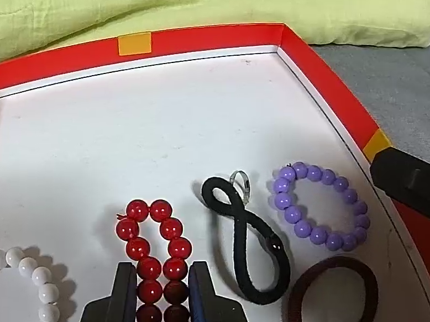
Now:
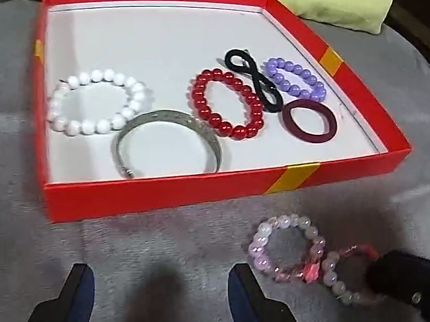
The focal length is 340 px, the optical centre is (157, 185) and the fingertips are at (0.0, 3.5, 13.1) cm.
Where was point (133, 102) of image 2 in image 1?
[48, 309]
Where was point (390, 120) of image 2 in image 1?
out of view
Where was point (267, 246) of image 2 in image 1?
out of view
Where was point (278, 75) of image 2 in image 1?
[291, 206]
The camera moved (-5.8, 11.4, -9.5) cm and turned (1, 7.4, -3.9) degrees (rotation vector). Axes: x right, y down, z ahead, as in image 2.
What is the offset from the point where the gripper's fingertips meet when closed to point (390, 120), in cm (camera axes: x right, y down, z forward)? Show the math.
In image 1: out of view, so can't triangulate
Depth ≈ 23.2 cm
Right of the camera ≈ 19.5 cm
Down from the camera ≈ -5.4 cm
Offset = (right, down, depth) - fingertips = (19.5, -5.4, 23.2) - (0.0, 3.5, 13.1) = (19.5, -8.9, 10.1) cm
Between the fingers? no
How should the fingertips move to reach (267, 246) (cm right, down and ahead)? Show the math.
In image 1: out of view, so can't triangulate
Depth ≈ 17.6 cm
Right of the camera ≈ 6.0 cm
Down from the camera ≈ 3.4 cm
Offset = (right, down, depth) - fingertips = (6.0, 3.4, 17.6) - (0.0, 3.5, 13.1) = (6.0, -0.1, 4.5) cm
Between the fingers? no
